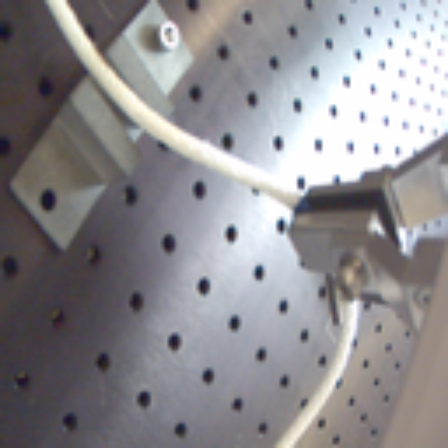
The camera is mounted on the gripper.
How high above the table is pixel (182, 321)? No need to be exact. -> roughly 0 centimetres
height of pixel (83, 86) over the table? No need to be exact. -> roughly 3 centimetres
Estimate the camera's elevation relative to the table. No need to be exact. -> roughly 15 centimetres
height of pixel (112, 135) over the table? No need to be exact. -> roughly 3 centimetres
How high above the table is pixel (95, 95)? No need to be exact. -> roughly 3 centimetres
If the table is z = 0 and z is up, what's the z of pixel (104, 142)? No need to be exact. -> roughly 3 centimetres
